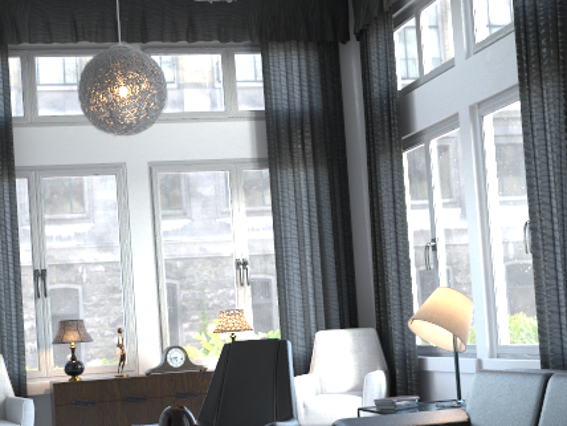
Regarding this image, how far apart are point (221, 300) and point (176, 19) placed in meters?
1.99

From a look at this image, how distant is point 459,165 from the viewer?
23.9 feet

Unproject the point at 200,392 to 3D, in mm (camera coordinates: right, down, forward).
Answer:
(-547, 1180, 7680)

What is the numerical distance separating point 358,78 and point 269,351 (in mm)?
3252

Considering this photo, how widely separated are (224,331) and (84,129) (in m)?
1.73

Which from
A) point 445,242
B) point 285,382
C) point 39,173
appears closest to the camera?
point 285,382

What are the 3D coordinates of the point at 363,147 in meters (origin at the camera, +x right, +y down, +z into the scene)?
(0.59, -0.47, 8.68)

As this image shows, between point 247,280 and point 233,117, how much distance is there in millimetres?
1175

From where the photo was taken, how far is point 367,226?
339 inches

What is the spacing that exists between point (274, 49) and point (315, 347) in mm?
2130

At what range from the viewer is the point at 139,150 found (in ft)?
27.1

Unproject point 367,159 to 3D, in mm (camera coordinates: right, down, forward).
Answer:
(592, -371, 8354)

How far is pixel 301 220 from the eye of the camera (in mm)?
8351

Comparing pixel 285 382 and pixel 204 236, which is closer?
pixel 285 382

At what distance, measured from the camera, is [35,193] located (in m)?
8.03

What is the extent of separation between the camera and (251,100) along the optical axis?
852 cm

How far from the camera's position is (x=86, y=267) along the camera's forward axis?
8.10 metres

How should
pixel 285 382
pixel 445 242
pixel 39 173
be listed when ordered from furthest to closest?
pixel 39 173, pixel 445 242, pixel 285 382

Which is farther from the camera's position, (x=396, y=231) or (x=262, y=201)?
(x=262, y=201)

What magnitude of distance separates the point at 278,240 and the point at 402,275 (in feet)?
3.18

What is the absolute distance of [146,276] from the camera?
26.8ft

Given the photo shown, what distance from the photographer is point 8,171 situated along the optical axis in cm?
788
